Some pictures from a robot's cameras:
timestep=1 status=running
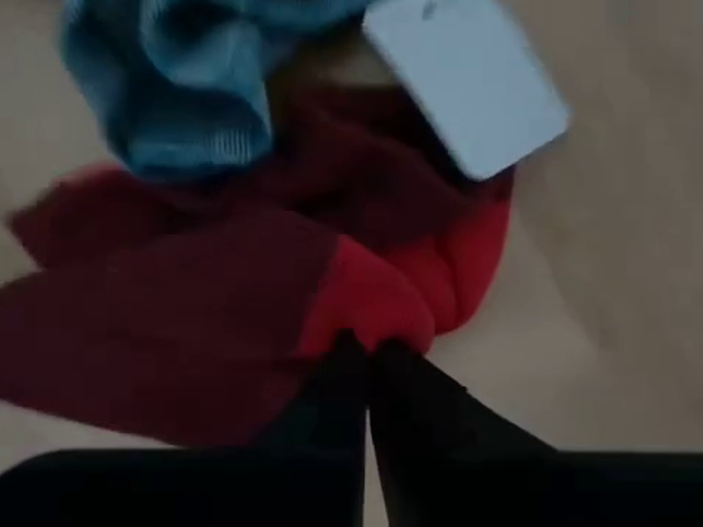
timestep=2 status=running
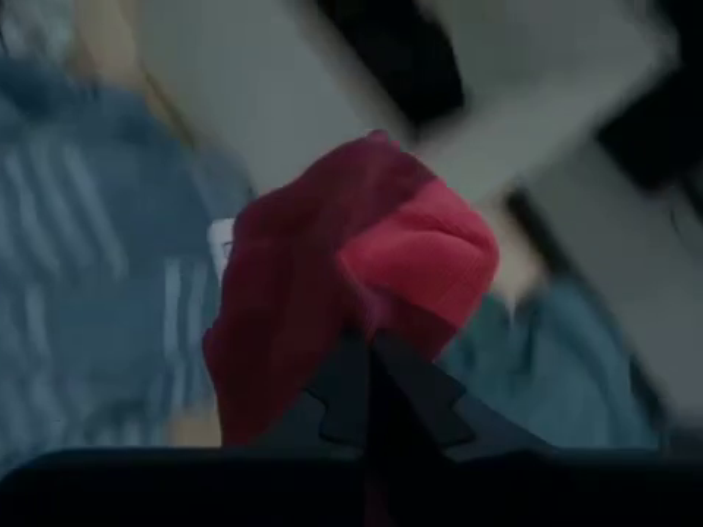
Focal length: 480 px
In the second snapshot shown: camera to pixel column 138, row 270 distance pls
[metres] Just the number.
0.279
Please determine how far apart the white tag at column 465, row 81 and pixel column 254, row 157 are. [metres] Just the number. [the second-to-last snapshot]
0.057
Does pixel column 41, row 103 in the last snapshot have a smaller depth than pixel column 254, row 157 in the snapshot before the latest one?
no
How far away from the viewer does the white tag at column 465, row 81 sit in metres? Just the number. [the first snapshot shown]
0.122
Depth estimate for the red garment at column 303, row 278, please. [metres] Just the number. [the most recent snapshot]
0.116
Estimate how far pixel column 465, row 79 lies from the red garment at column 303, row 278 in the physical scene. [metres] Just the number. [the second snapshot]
0.435
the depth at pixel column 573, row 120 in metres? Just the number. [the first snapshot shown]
0.127
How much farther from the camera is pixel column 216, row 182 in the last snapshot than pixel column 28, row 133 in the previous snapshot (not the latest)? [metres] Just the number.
0.193
